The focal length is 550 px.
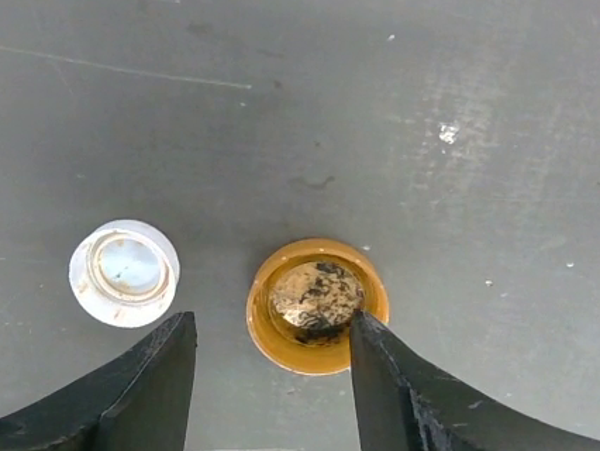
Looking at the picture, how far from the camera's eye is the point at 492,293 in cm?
16.9

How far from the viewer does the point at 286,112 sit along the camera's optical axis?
150 mm

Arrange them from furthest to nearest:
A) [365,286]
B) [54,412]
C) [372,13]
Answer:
[365,286], [372,13], [54,412]

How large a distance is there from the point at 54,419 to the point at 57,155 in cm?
9.7

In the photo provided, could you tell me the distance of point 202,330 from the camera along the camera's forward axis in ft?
0.563

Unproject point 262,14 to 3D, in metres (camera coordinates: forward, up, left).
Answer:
(0.141, 0.053, 0.010)

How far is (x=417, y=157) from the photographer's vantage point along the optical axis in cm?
15.4

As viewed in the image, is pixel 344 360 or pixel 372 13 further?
pixel 344 360

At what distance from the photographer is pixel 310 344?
0.169m

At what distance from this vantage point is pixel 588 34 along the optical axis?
0.474 feet

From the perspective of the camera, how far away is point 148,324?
0.563 ft

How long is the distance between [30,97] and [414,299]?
124 millimetres

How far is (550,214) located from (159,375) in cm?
11.8

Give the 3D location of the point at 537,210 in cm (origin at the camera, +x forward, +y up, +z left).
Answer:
(16.0, 0.4, -6.7)

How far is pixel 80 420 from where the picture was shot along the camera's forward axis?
0.240 feet

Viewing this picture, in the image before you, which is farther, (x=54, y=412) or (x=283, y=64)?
(x=283, y=64)

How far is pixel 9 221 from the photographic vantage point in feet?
0.520

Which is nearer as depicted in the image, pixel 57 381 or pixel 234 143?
pixel 234 143

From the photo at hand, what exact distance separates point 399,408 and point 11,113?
0.417 feet

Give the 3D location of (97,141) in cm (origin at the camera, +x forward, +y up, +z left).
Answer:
(15.1, 2.3, 5.6)

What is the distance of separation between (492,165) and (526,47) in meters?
0.031

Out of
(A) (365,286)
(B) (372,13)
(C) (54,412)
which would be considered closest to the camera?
(C) (54,412)

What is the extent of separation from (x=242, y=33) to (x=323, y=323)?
87mm
